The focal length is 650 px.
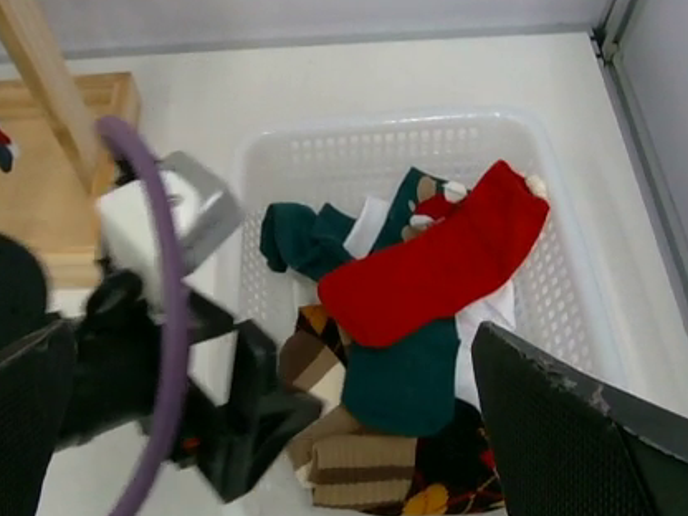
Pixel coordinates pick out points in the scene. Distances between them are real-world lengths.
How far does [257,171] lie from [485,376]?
438 millimetres

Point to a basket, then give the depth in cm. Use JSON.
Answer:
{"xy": [434, 273], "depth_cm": 54.7}

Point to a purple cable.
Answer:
(162, 389)

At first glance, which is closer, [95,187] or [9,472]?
[9,472]

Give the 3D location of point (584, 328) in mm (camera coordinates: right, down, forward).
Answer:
(168, 49, 471)

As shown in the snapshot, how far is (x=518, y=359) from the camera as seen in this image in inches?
4.94

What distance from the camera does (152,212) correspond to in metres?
0.242

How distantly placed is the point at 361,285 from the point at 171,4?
17.71 inches

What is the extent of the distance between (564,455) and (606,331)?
38.2cm

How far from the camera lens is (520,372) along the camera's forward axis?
0.410ft

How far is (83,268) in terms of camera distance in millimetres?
569

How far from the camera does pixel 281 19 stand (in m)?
0.769

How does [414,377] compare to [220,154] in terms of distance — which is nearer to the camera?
[414,377]

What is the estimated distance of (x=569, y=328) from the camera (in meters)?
0.489

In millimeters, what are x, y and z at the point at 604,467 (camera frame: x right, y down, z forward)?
(36, 29, 93)

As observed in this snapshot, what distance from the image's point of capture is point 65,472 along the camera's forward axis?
1.676 ft

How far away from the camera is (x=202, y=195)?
26.4cm

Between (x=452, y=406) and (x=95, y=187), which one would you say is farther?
(x=95, y=187)

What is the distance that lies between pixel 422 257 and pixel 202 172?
0.311 metres
